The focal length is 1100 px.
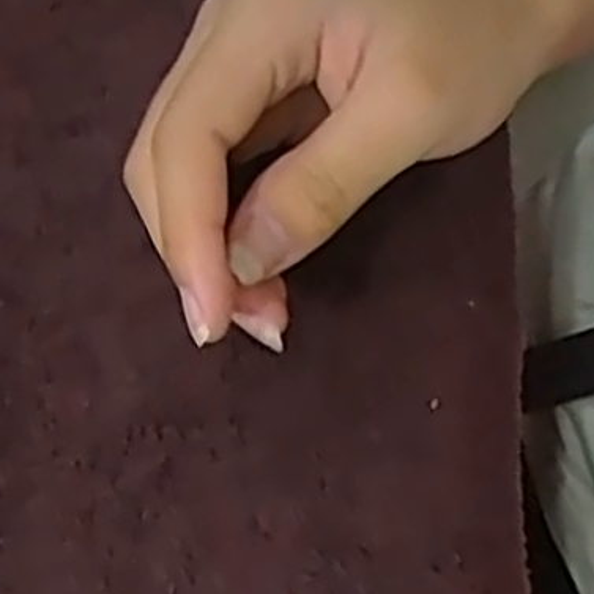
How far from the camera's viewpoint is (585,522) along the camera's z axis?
405 millimetres

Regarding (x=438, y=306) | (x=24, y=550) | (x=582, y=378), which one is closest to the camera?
(x=24, y=550)

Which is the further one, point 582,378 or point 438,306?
point 582,378

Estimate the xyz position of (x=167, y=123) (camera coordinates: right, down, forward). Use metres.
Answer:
(-0.028, -0.038, 0.239)

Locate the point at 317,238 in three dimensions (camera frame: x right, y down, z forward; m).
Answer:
(0.005, -0.014, 0.254)

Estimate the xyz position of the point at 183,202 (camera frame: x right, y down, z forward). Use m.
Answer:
(-0.025, -0.020, 0.238)

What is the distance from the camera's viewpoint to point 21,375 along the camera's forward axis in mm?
279

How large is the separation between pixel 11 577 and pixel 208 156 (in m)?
0.105

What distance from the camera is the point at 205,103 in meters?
0.235

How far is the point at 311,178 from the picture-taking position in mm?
250

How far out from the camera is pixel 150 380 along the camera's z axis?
278mm

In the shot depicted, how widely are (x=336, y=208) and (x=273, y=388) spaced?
0.053m

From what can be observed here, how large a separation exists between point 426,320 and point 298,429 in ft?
0.148

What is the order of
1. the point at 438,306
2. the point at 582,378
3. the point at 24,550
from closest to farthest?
the point at 24,550 < the point at 438,306 < the point at 582,378

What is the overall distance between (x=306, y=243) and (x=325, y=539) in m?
0.067

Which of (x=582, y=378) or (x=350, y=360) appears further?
(x=582, y=378)

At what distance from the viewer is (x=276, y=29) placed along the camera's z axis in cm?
24.2

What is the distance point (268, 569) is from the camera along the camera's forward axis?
25.5 cm

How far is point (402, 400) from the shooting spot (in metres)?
0.275

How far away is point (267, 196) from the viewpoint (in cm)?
25.0

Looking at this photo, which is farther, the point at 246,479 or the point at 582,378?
the point at 582,378

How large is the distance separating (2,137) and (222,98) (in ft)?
0.342

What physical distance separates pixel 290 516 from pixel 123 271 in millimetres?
79
